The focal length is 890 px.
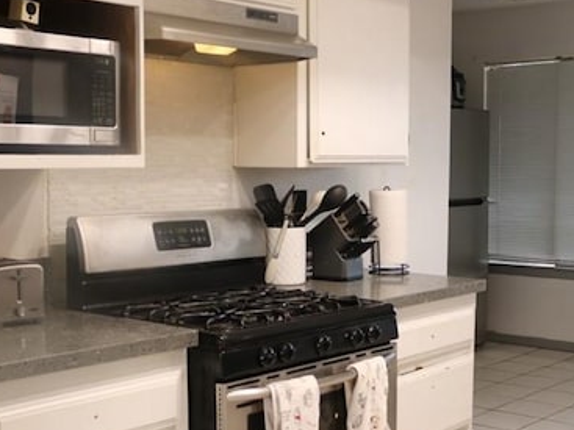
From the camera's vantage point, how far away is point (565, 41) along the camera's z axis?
6248 millimetres

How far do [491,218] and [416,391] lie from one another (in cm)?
377

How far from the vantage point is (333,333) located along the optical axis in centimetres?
264

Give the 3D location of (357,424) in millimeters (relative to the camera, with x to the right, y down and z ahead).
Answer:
(213, 633, 2673)

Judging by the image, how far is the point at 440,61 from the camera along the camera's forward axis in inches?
168

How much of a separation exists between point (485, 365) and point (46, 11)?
421 cm

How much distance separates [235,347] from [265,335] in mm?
108

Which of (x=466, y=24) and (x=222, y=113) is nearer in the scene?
(x=222, y=113)

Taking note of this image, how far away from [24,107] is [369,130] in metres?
1.48

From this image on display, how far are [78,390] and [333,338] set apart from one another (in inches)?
31.8

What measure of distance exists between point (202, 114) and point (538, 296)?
3964 millimetres

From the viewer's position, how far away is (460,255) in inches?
241

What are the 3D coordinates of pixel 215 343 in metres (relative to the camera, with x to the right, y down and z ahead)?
(-0.19, 0.34, 2.35)

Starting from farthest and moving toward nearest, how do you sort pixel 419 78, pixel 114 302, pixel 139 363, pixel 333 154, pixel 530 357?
1. pixel 530 357
2. pixel 419 78
3. pixel 333 154
4. pixel 114 302
5. pixel 139 363

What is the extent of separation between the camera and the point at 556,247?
6.34 m

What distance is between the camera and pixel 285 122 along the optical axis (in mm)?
3228

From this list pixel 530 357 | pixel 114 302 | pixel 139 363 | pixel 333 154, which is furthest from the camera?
pixel 530 357

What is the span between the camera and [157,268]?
2877mm

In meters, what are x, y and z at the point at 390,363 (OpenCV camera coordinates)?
(0.33, 0.48, 2.87)

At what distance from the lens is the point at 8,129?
2.34 metres

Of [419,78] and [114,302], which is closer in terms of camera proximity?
[114,302]

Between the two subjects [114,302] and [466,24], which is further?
[466,24]

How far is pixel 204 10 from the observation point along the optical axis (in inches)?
110
